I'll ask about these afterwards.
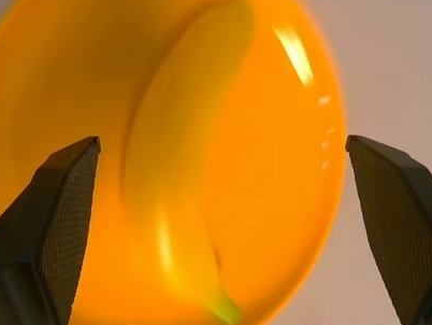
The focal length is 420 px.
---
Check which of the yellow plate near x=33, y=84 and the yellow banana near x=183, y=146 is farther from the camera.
The yellow banana
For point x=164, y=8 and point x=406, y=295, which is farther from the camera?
Point x=164, y=8
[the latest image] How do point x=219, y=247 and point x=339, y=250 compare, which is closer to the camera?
Point x=219, y=247
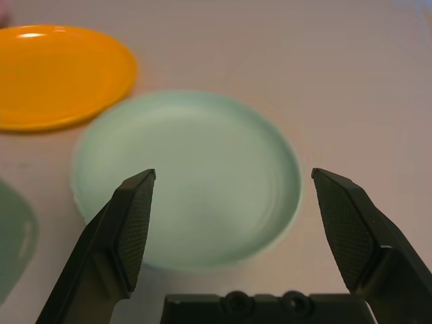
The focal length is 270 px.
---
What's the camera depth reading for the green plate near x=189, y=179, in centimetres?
23.0 cm
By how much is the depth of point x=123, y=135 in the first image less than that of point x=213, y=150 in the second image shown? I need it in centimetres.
6.3 cm
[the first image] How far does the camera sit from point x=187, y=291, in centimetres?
21.8 cm
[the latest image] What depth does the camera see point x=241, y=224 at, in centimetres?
21.3 cm
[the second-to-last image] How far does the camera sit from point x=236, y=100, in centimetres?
21.9 cm
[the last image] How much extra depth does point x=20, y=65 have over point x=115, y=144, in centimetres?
5.6 cm
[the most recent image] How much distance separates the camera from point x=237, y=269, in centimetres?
19.0 cm
